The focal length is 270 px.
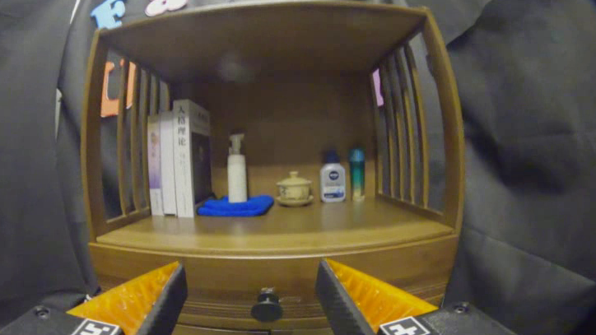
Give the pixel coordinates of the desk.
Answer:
(281,234)

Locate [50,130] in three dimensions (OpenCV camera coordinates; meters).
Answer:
(-1.071, -0.181, 0.767)

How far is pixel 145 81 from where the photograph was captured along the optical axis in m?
0.514

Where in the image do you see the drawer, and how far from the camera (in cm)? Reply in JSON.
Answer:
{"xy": [231, 283], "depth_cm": 30.5}

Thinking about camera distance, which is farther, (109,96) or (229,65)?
(109,96)

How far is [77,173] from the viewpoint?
2.960ft

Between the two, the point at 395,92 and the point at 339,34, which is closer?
the point at 339,34

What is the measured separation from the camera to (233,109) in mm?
748

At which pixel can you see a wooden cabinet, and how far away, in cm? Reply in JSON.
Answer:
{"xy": [272, 271], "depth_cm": 30.9}

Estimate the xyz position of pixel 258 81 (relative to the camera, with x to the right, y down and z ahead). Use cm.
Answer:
(-10.8, -28.9, 73.0)

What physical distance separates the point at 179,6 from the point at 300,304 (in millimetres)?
1528

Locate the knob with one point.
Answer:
(266,306)

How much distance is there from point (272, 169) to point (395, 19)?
55.4cm

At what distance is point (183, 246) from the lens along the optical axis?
1.037ft

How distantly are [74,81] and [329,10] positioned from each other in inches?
49.58

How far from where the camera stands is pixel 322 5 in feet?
1.127

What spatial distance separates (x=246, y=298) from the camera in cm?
30.5

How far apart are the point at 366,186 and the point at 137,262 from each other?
61.2 centimetres

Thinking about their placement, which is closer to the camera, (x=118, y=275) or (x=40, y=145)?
(x=118, y=275)

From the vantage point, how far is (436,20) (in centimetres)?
88.4

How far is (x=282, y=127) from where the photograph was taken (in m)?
0.764
